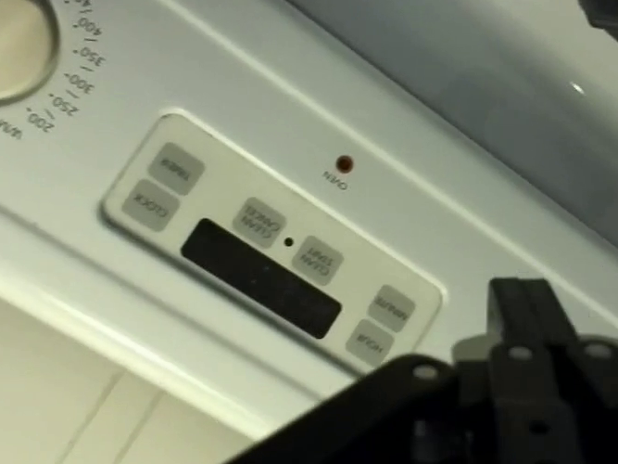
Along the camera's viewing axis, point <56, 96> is 11.0 in out.
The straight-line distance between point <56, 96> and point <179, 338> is 4.2 in.
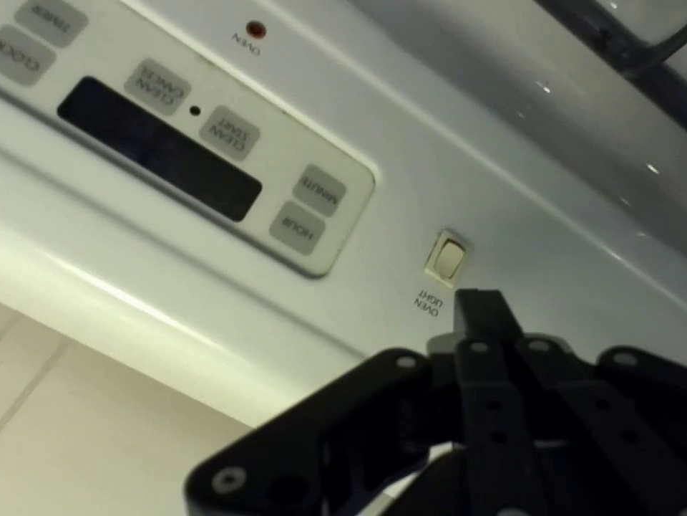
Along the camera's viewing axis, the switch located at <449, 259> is 8.7 in out.
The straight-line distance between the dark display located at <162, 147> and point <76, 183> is 1.2 in.
